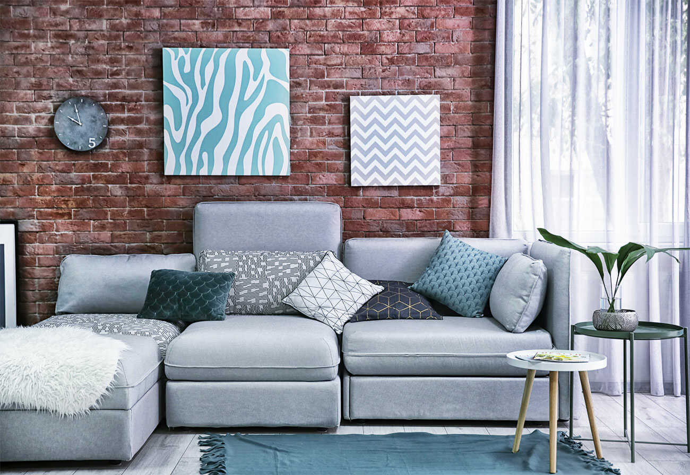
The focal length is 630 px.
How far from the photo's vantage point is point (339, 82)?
12.4 feet

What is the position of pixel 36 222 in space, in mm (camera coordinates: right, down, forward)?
(-1854, -88, 3787)

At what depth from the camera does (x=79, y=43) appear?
12.3ft

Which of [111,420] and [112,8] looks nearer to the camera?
[111,420]

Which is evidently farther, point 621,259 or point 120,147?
point 120,147

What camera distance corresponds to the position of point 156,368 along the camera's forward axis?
2768 millimetres

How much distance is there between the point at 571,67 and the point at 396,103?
1.02 m

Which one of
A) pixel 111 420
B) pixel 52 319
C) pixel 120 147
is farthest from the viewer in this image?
pixel 120 147

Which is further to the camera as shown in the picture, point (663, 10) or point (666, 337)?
point (663, 10)

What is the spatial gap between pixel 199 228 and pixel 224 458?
1.50 m

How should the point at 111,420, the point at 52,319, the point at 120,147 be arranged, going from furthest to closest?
the point at 120,147 → the point at 52,319 → the point at 111,420

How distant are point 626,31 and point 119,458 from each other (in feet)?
11.1

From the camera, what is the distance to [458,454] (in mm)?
2529

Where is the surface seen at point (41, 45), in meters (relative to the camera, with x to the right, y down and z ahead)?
(-1.81, -1.15, 3.75)

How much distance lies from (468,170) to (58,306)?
248 centimetres

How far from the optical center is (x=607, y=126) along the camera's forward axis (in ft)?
11.8

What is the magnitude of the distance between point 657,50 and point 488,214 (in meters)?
1.30

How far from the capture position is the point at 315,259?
11.4ft

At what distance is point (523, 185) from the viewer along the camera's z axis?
12.2 ft

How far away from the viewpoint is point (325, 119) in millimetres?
3805

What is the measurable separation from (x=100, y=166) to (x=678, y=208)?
336 centimetres

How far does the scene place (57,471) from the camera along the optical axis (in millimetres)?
2430

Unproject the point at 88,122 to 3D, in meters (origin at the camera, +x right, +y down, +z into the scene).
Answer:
(-1.53, -0.68, 3.74)
